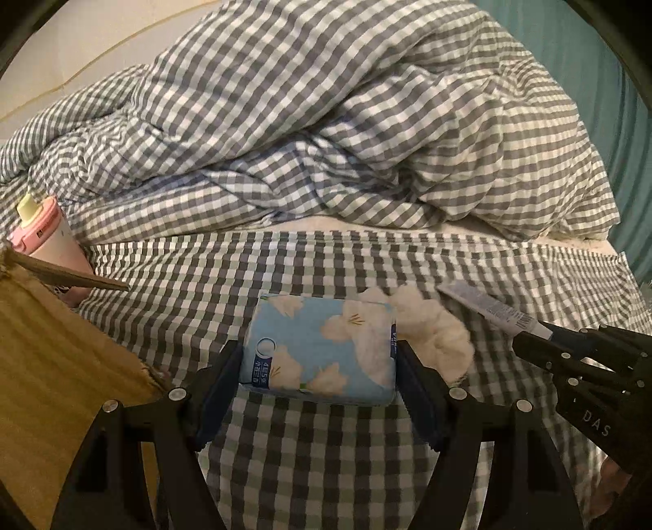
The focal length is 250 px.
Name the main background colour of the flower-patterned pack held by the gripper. Light blue
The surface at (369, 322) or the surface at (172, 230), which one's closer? the surface at (369, 322)
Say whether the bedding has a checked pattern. Yes
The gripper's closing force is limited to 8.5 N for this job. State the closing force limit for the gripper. 8.5 N
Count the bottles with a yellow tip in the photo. One
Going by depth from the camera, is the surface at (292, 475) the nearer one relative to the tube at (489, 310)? yes
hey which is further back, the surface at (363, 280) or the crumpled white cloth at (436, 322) the surface at (363, 280)
